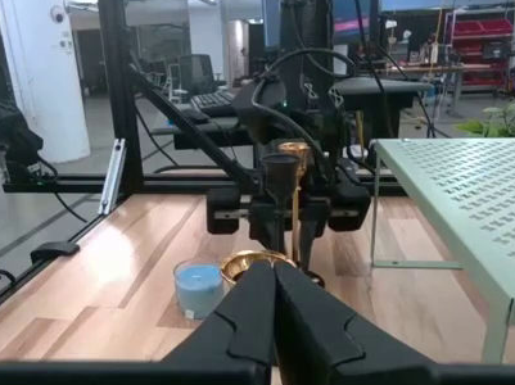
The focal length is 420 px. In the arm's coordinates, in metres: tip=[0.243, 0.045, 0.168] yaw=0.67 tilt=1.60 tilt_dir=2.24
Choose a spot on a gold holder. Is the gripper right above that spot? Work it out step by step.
Gold holder: pixel (297, 148)
Where the gripper would land: below the picture
Error right in the picture ≈ 0.051 m
Error up in the picture ≈ 0.321 m
Picture right, in the arm's axes = (cos(yaw), sin(yaw)) = (cos(0.67), sin(0.67)) = (0.784, 0.621)
Picture up, in the arm's axes = (-sin(yaw), cos(yaw)) = (-0.621, 0.784)
Move = error right × picture right + error up × picture up = 0.051 × (0.784, 0.621) + 0.321 × (-0.621, 0.784) = (-0.159, 0.283) m
Target = tip + move = (0.243, 0.045) + (-0.159, 0.283) = (0.084, 0.328) m
Distance to move = √((-0.159)² + 0.283²) = 0.325 m
Lined up (within 0.02 m)? 0.325 ≥ 0.02, so no
